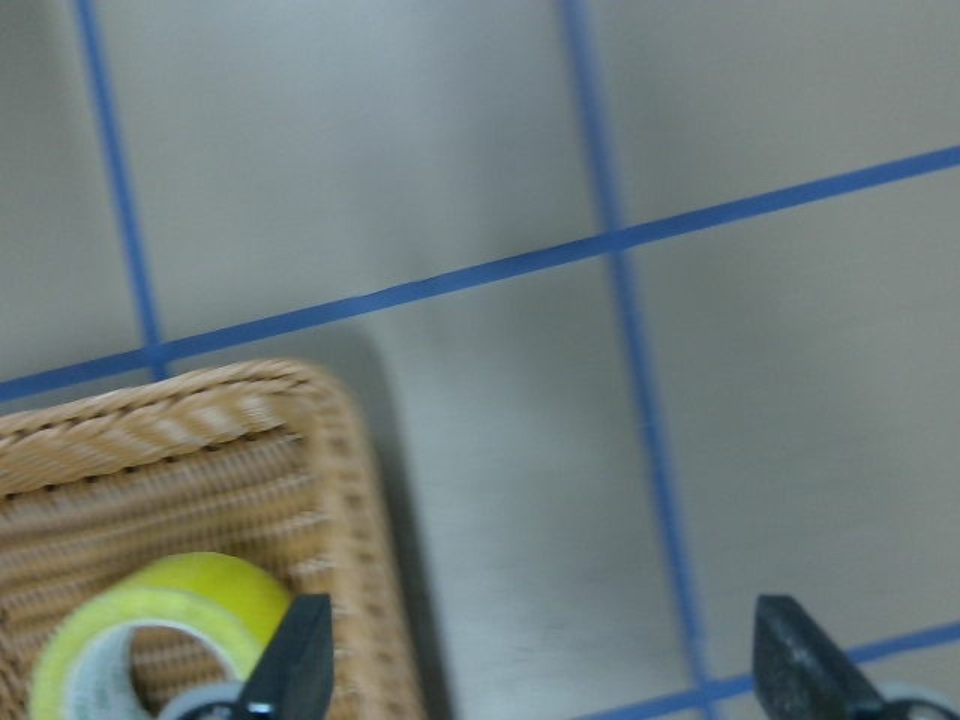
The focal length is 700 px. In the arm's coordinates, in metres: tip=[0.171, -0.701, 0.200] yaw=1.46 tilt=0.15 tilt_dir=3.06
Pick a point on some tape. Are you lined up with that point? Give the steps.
Tape: pixel (212, 596)
Where the gripper would land: (513, 485)
Offset right in the image ≈ -0.135 m
Offset up in the image ≈ -0.038 m
Image right, in the arm's axes = (cos(yaw), sin(yaw)) = (cos(1.46), sin(1.46)) = (0.111, 0.994)
Image up, in the arm's axes = (-sin(yaw), cos(yaw)) = (-0.994, 0.111)
Move = offset right × image right + offset up × image up = -0.135 × (0.111, 0.994) + (-0.038) × (-0.994, 0.111) = (0.023, -0.138) m
New position = tip + move = (0.171, -0.701) + (0.023, -0.138) = (0.194, -0.839) m
Distance to move = √(0.023² + (-0.138)²) = 0.140 m
Lined up (within 0.02 m)? 0.140 ≥ 0.02, so no
